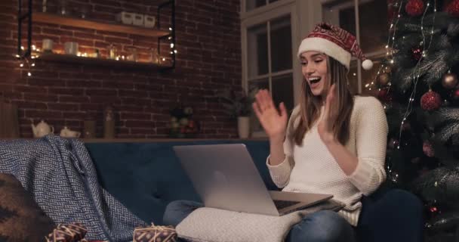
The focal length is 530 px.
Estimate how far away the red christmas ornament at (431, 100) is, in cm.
241.6
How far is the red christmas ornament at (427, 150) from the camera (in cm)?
248.2
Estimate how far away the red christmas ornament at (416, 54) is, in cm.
261.1
